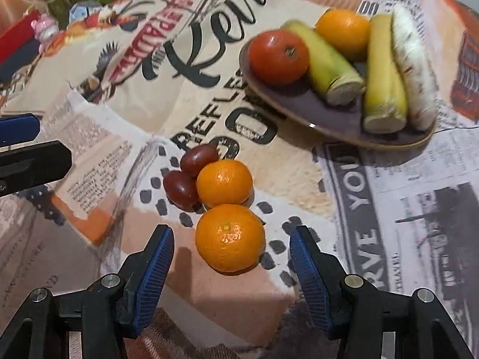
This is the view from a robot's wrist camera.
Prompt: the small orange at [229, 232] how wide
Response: ~36 millimetres

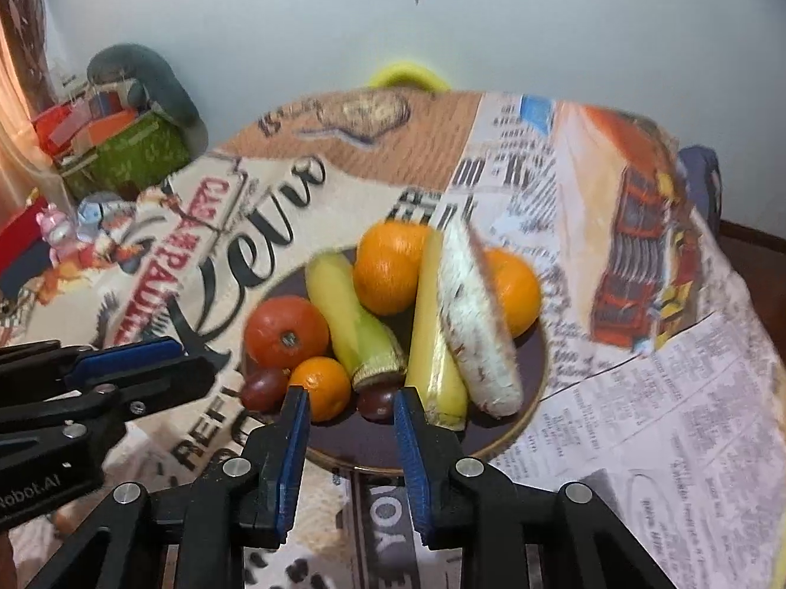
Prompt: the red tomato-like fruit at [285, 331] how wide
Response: ~46 millimetres

